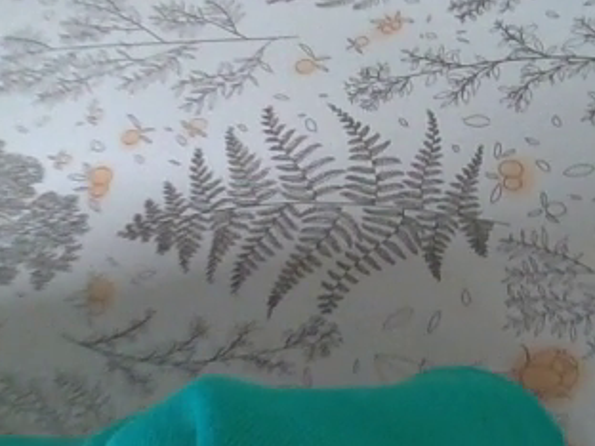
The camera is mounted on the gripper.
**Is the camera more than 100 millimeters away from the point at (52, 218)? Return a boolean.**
true

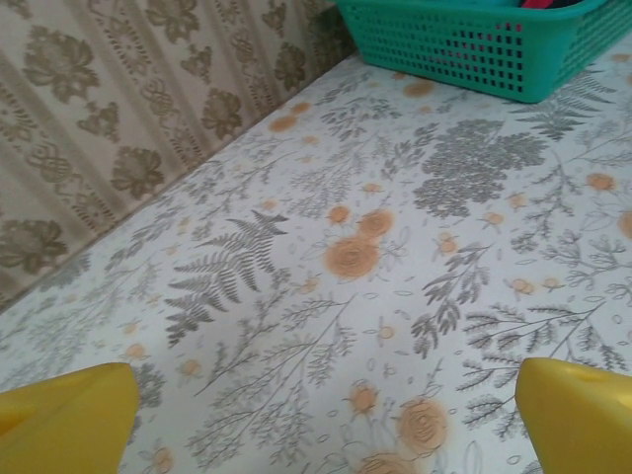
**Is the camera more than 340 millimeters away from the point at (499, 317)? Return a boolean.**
false

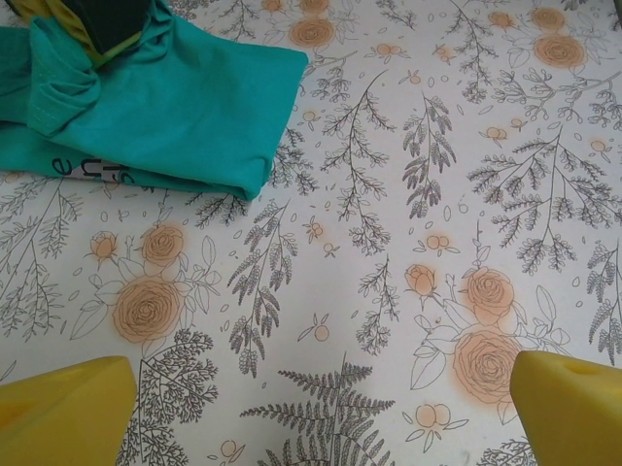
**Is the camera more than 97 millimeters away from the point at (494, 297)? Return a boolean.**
true

